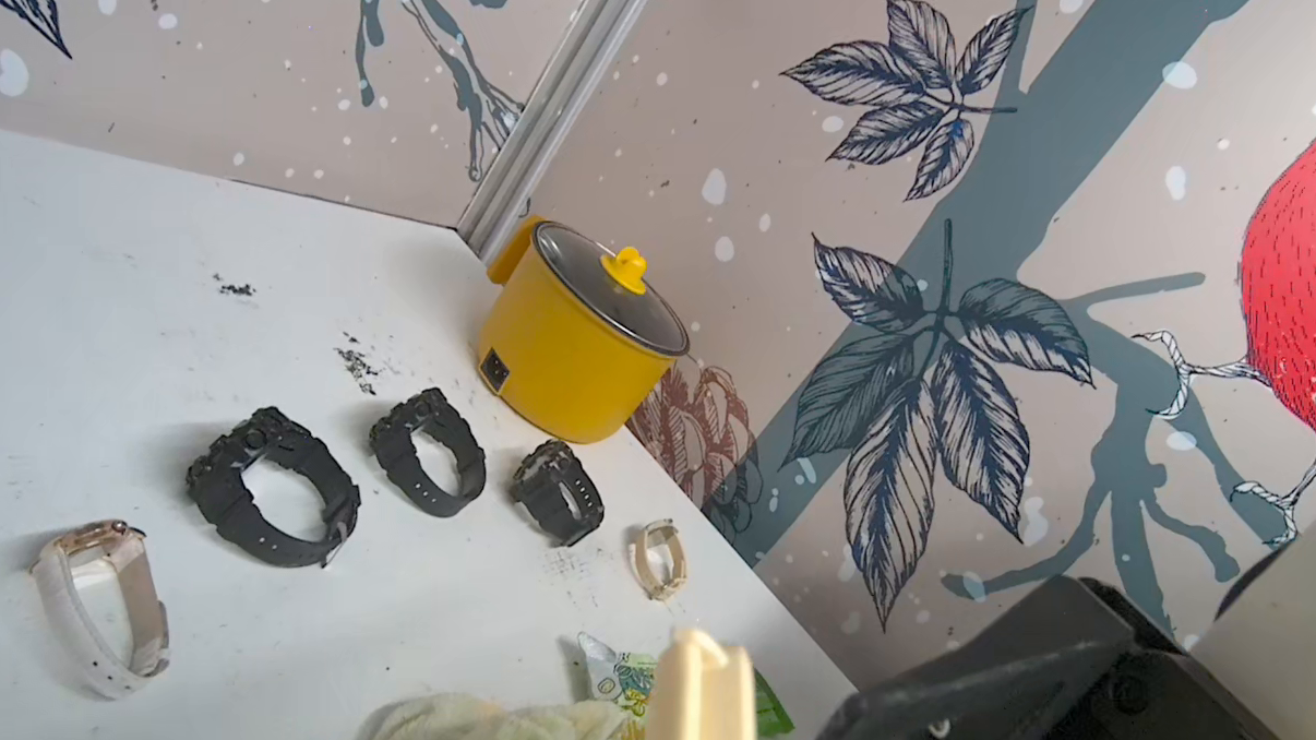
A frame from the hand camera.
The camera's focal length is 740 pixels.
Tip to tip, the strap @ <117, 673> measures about 2.7 in.
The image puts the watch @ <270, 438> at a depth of 15.0 in.
